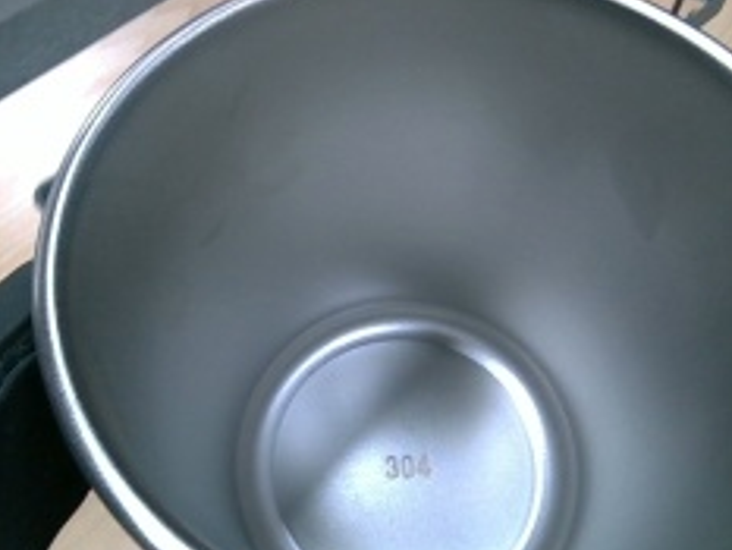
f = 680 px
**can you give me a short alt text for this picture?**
a view down into an empty, dull grey metal container with a shiny rim and a number stamped on its base.

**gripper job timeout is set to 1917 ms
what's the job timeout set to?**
the job timeout is set to 1917 ms.

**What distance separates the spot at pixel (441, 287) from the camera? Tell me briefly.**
Around 11.4 cm.

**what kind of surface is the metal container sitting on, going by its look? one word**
wooden

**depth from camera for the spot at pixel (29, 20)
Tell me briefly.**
Depth: 139.9 cm.

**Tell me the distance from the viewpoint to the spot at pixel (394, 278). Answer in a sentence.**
I'd say 11.4 cm.

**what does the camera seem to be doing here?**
it seems to be looking down into an empty metal container.

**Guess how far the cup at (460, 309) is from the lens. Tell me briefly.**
11.4 cm, roughly.

